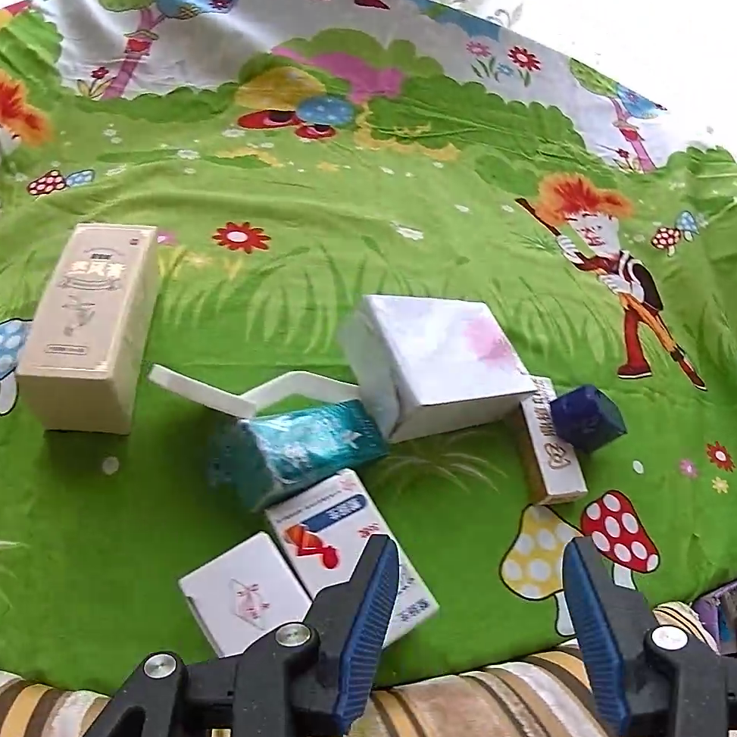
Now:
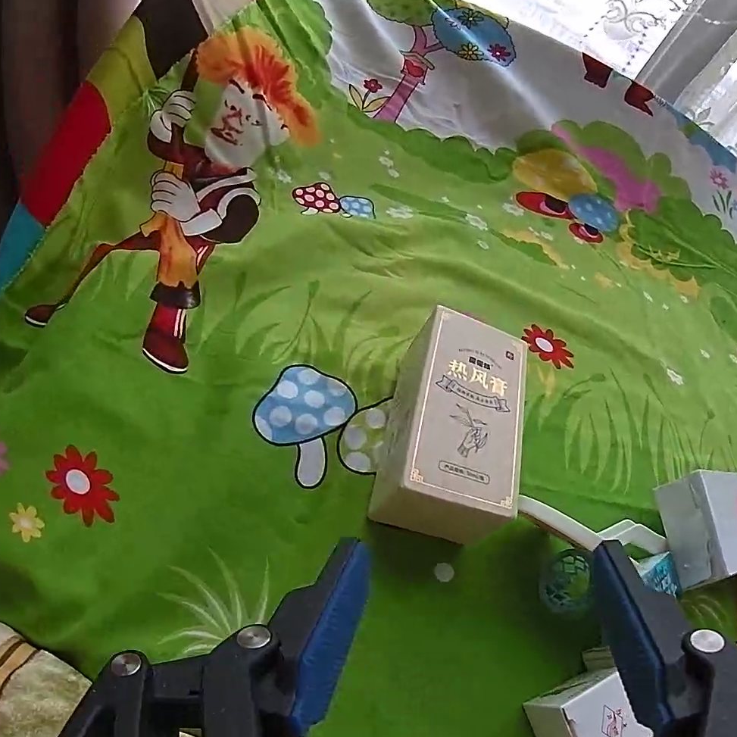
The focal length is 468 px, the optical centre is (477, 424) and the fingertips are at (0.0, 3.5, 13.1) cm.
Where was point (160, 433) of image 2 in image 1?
out of view
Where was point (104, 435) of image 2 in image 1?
out of view
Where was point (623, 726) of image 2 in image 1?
[262, 606]
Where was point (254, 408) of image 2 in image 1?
out of view
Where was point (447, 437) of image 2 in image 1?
[56, 324]
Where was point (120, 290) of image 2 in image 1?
out of view
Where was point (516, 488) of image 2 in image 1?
[116, 354]
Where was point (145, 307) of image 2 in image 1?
out of view
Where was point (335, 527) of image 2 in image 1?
[25, 443]
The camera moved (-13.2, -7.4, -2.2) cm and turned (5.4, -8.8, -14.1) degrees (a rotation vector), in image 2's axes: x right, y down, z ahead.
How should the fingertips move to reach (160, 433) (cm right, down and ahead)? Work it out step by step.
In image 1: out of view, so can't triangulate
Estimated depth ≈ 17.5 cm
Right of the camera ≈ -14.2 cm
Down from the camera ≈ 0.4 cm
Offset = (right, down, depth) − fingertips = (-14.2, 0.4, 17.5) − (0.0, 3.5, 13.1) = (-14.2, -3.1, 4.4) cm
If I closed now, would that point be between the fingertips? no
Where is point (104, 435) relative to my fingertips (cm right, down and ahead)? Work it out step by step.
In image 1: out of view, so can't triangulate
Estimated depth ≈ 15.5 cm
Right of the camera ≈ -16.2 cm
Down from the camera ≈ 0.5 cm
Offset = (right, down, depth) − fingertips = (-16.2, 0.5, 15.5) − (0.0, 3.5, 13.1) = (-16.2, -3.0, 2.4) cm
If I closed now, would that point be between the fingertips? no
